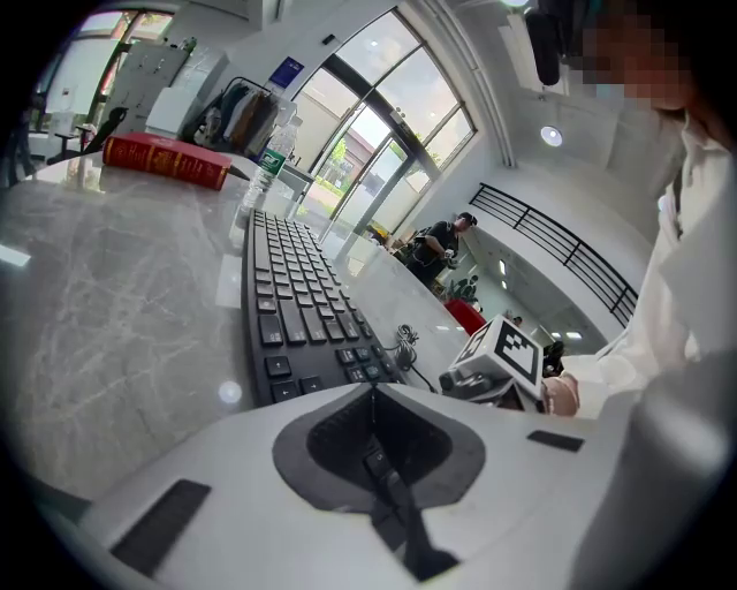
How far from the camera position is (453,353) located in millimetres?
375

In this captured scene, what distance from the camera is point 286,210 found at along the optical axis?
41.2cm

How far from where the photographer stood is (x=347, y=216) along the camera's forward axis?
141.88 inches

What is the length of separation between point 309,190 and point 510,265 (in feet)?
17.969

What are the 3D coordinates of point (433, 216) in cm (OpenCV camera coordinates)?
(173.1, -227.1, 429.8)

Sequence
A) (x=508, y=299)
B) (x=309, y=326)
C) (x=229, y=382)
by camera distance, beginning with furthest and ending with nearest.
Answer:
(x=508, y=299) → (x=309, y=326) → (x=229, y=382)

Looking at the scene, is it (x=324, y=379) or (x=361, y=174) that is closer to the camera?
(x=324, y=379)

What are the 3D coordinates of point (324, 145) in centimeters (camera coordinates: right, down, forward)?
(-79.8, -273.0, 244.5)

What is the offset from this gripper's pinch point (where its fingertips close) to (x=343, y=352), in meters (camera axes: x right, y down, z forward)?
(-0.030, -0.008, 0.039)

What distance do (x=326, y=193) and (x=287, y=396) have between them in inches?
148.19

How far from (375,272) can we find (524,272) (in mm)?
5313

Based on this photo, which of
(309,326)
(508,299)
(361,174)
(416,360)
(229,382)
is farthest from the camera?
(508,299)

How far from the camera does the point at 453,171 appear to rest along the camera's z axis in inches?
139.72

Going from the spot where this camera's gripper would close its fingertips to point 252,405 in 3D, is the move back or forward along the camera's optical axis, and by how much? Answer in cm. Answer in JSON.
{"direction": "back", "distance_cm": 2.1}

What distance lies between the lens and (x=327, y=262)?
0.261m

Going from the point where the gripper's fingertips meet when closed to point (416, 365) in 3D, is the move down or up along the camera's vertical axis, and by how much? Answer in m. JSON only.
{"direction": "down", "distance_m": 0.043}

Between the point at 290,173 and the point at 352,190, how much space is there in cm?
151.7

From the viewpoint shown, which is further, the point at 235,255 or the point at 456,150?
the point at 456,150

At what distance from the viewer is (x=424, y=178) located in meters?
3.741

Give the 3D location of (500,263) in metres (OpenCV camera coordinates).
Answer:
(4.185, -1.177, 4.770)

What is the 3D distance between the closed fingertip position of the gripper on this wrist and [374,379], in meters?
0.040

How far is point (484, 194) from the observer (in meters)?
4.118

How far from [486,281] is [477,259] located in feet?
3.082

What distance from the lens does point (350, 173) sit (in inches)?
118.70

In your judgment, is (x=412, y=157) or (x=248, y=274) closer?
(x=248, y=274)

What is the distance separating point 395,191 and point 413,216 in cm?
79.1

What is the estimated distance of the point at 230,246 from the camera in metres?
0.180
